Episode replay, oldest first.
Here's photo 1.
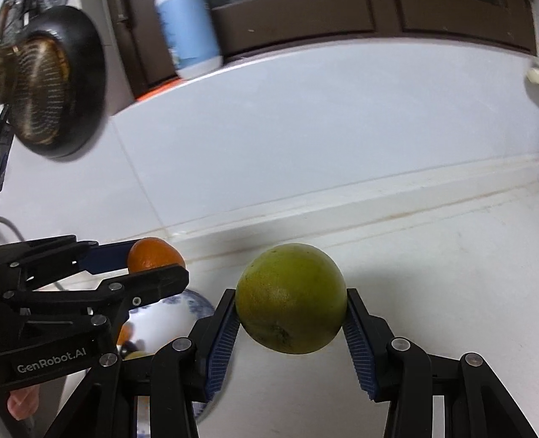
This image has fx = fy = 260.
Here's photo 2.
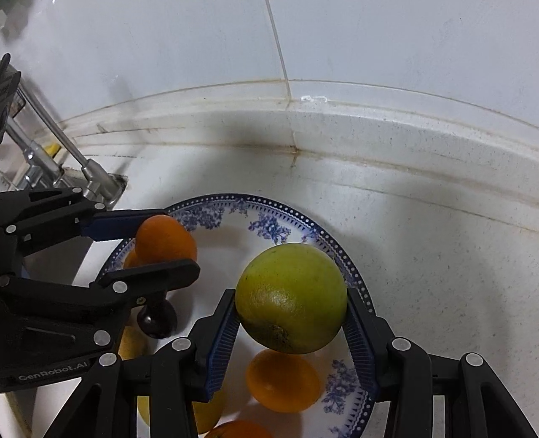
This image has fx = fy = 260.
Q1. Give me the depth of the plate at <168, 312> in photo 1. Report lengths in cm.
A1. 31.1

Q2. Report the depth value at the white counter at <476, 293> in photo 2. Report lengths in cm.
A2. 11.9

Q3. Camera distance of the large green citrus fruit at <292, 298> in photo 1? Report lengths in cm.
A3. 9.0

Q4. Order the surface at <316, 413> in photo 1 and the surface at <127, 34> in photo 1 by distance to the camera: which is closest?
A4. surface at <316, 413> in photo 1

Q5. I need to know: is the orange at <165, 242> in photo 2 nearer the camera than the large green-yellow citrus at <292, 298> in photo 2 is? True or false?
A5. false

